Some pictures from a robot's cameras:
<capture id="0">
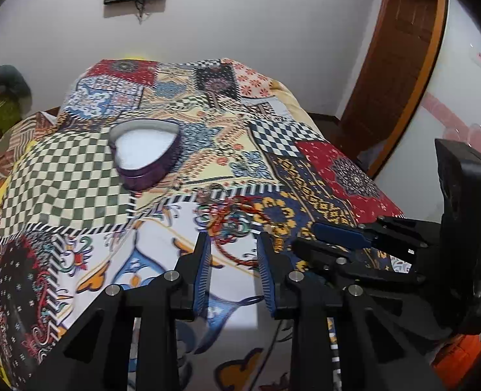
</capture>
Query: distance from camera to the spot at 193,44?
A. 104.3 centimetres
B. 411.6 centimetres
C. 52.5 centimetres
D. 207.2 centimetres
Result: A
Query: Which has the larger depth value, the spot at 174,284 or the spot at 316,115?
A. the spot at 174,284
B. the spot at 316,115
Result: B
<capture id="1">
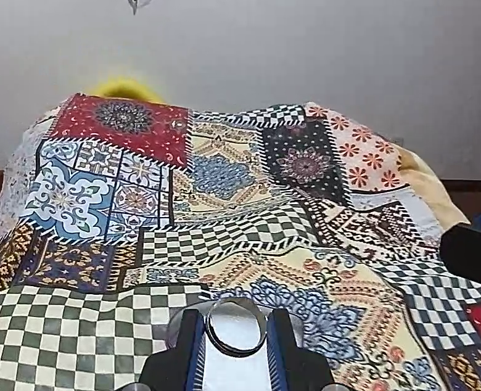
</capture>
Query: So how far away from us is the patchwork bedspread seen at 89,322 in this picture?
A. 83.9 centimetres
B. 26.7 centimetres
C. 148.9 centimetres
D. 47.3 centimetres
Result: B
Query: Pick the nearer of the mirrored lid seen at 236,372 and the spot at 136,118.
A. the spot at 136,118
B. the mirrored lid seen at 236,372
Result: B
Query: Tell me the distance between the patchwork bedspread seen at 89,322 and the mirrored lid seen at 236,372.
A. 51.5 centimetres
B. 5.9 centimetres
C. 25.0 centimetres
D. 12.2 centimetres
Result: D
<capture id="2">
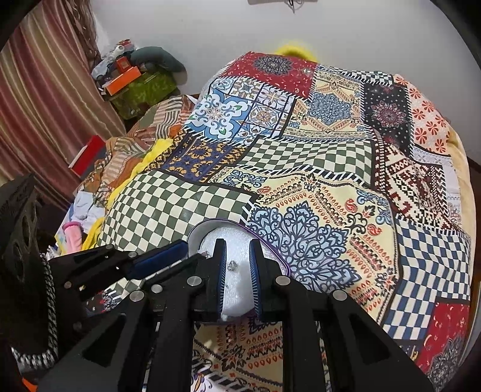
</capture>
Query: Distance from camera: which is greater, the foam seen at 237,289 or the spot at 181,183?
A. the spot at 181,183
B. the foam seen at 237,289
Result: A
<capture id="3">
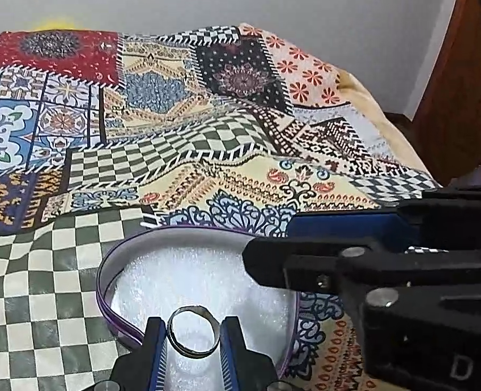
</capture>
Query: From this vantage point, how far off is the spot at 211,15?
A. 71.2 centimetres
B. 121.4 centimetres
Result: B
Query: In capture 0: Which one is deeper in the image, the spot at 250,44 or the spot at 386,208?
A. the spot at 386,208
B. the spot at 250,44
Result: B
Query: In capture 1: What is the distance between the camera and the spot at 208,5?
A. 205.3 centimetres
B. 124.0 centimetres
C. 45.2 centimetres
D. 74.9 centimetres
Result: B
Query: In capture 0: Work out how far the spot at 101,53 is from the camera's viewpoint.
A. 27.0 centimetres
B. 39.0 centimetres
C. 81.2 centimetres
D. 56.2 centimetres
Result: C
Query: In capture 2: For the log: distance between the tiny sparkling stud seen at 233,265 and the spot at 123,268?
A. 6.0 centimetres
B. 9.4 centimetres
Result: B
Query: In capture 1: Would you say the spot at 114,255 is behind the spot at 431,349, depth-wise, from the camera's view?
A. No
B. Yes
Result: B
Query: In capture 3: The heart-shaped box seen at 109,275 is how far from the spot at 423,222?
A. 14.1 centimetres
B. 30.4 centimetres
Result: A
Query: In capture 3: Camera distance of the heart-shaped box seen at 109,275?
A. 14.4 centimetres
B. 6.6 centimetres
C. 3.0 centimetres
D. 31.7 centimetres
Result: A
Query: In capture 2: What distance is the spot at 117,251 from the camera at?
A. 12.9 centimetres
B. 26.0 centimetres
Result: A
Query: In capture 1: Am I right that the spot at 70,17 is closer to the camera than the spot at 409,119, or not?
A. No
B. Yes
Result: B
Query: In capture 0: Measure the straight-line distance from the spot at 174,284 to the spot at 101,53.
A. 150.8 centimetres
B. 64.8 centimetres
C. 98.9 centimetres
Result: A
